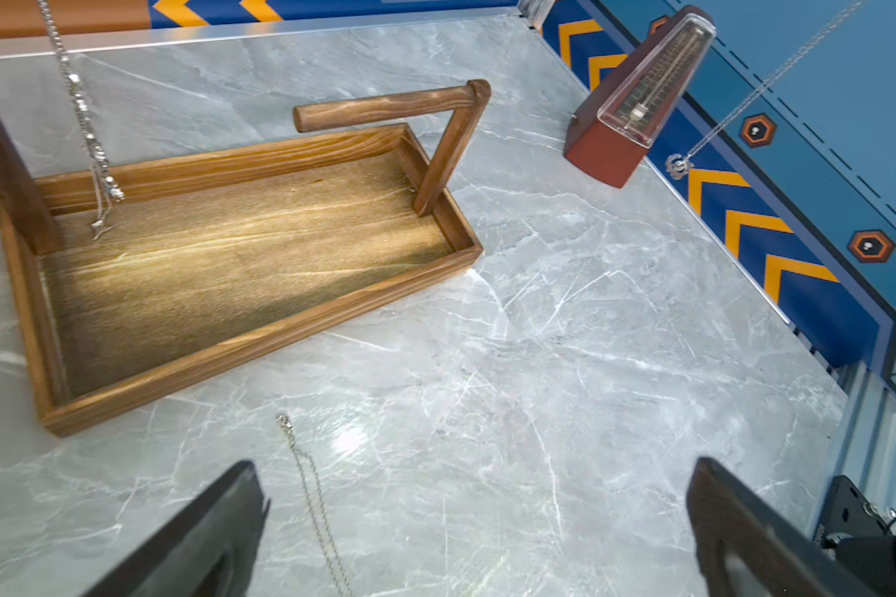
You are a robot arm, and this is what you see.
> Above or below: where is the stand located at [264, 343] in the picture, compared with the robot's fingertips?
above
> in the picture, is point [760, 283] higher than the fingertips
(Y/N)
Y
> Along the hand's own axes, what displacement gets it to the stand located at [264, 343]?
143 mm to the left, 107 mm down, 171 mm forward
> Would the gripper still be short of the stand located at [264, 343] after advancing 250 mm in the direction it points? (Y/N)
N
